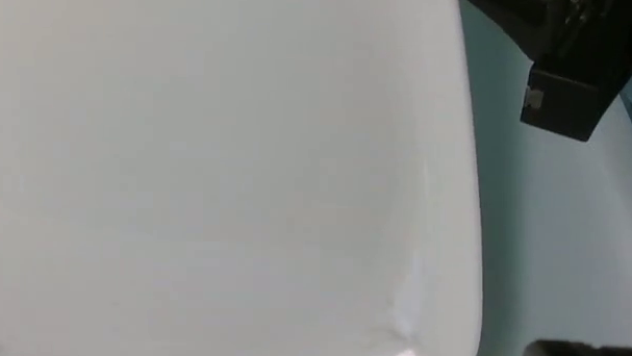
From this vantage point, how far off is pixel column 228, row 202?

386 mm

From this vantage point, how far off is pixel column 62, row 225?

383 mm

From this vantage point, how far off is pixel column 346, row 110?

376 mm

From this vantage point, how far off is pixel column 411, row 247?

398 mm

